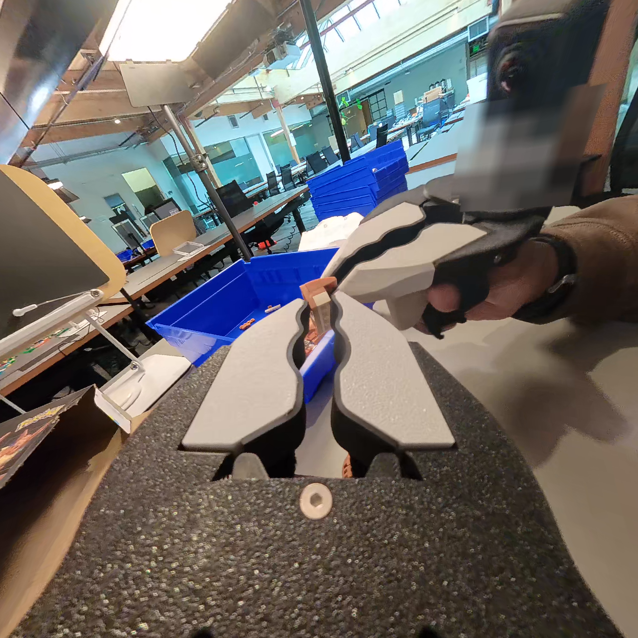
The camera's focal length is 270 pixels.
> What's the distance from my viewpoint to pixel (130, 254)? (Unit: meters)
In camera coordinates, pixel (130, 254) has a depth of 3.889 metres.
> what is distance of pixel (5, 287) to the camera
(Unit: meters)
Seen from the camera, pixel (5, 287) lies at a depth of 0.376 metres.
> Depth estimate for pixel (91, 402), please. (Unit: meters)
The distance between the lens and pixel (91, 402) is 0.355 metres.
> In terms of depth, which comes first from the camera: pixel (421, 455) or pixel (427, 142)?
In this photo, of pixel (421, 455) and pixel (427, 142), the one closer to the camera is pixel (421, 455).
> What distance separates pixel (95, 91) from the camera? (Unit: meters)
The distance between the camera and pixel (95, 91) comes out to 4.540 metres.
